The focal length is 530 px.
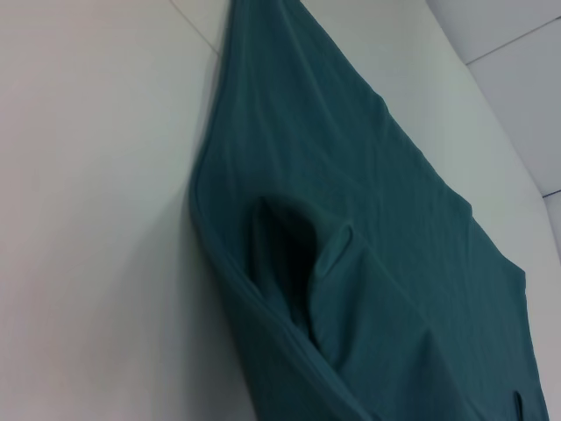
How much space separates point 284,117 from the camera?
33.7 cm

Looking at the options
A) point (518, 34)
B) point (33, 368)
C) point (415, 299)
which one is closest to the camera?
point (33, 368)

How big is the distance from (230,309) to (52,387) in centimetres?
8.5

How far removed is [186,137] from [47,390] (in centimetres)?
13.4

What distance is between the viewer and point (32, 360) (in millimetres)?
163

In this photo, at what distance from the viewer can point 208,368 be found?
21.9 centimetres

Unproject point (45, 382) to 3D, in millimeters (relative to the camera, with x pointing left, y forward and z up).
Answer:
(70, 164, -51)

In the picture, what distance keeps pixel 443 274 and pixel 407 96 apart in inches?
8.09

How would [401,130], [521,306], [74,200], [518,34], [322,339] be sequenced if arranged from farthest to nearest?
[518,34], [521,306], [401,130], [322,339], [74,200]

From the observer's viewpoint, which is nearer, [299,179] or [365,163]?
[299,179]

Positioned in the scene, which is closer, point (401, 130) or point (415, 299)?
point (415, 299)

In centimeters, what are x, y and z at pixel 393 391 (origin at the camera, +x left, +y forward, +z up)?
(-6.3, 28.8, -9.5)

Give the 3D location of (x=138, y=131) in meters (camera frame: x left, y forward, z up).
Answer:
(0.059, 0.234, 0.036)

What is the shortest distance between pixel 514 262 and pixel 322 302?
1.799ft

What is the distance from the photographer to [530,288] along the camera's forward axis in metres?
0.73

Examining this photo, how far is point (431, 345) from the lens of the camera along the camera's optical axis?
292 mm

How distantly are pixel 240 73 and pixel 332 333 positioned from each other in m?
0.15

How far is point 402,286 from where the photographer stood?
39.7 cm

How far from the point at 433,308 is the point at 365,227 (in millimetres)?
102

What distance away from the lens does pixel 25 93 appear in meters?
0.19

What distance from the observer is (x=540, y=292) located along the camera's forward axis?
77.2 centimetres

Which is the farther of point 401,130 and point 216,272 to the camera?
point 401,130

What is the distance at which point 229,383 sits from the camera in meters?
0.23
